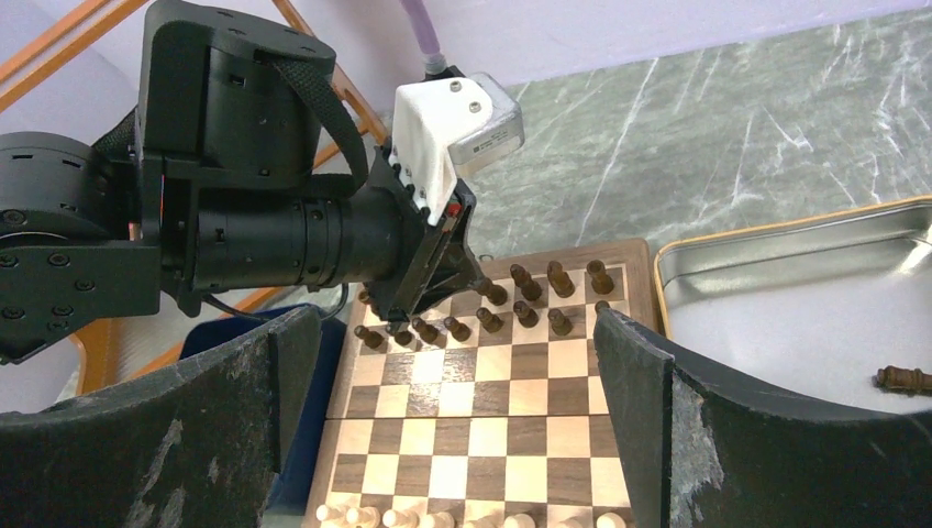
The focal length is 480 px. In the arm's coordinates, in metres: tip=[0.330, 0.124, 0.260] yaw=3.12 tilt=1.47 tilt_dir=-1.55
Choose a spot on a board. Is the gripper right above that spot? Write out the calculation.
Board: at (467, 428)
Spot straight below the gripper: (598, 462)
Offset right in the image ≈ -0.097 m
Offset up in the image ≈ 0.033 m
Image right, in the arm's axes = (cos(yaw), sin(yaw)) = (cos(3.12), sin(3.12)) = (-1.000, 0.022)
Image up, in the arm's axes = (-sin(yaw), cos(yaw)) = (-0.022, -1.000)
Move = offset right · image right + offset up · image up = -0.097 · (-1.000, 0.022) + 0.033 · (-0.022, -1.000) = (0.096, -0.035) m
New position = tip + move = (0.330, 0.124) + (0.096, -0.035) = (0.426, 0.089) m
Distance to move = √(0.096² + (-0.035)²) = 0.102 m
Lined up (within 0.02 m)? 0.102 ≥ 0.02, so no
